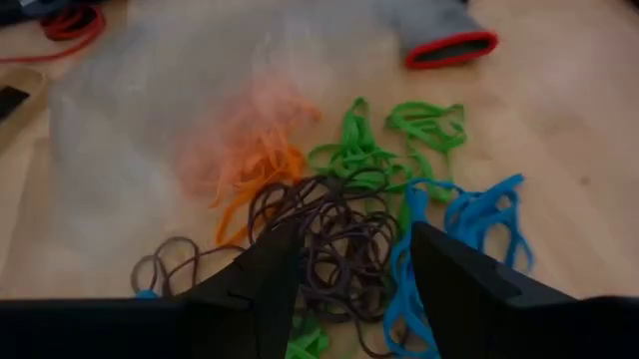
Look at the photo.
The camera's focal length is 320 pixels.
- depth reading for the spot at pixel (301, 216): 234 mm
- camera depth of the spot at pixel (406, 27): 318 mm
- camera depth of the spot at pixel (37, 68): 375 mm
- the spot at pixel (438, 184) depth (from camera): 228 mm
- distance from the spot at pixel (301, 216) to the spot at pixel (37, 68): 384 mm
